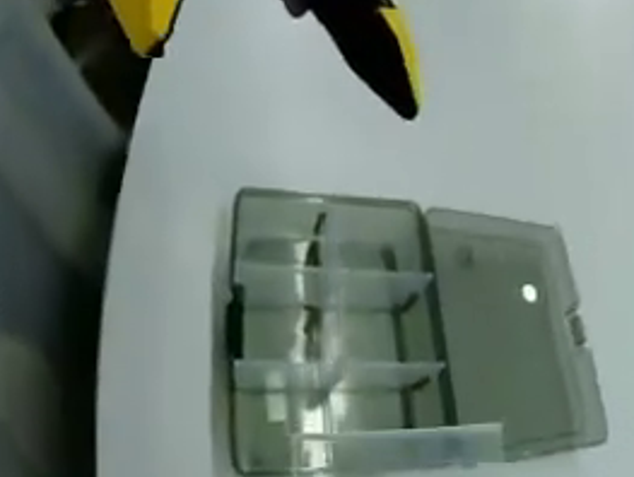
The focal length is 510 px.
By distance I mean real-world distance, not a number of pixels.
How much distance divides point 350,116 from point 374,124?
0.021m

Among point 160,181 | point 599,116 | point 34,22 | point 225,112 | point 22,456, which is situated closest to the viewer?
point 22,456

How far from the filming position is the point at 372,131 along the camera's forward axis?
40.3 centimetres

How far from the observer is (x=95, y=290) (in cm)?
32.6

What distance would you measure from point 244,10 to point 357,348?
0.334m

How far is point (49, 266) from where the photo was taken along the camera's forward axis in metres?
0.288

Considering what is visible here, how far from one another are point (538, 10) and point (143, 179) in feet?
1.758

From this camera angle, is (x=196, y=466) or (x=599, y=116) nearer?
(x=196, y=466)

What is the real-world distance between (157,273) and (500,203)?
0.869ft

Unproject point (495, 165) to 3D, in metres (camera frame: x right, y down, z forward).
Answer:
(0.150, -0.065, 0.414)

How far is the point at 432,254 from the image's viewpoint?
31.7cm

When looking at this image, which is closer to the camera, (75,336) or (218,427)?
(218,427)

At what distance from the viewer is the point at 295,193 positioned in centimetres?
30.4

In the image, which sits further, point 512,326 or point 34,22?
point 512,326

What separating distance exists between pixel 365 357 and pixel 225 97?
0.750 ft

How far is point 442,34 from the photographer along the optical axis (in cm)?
49.5

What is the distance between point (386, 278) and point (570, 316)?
0.143m

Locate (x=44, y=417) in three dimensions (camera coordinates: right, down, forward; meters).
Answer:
(-0.159, 0.096, 0.249)

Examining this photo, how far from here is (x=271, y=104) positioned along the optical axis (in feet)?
1.301

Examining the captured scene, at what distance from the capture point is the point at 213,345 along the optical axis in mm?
295

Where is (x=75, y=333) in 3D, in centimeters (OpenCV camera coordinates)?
(-15.7, 5.7, 29.9)

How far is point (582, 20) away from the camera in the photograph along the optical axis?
60.3 cm

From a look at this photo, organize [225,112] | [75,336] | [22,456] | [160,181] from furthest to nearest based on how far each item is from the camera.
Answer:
[225,112], [160,181], [75,336], [22,456]
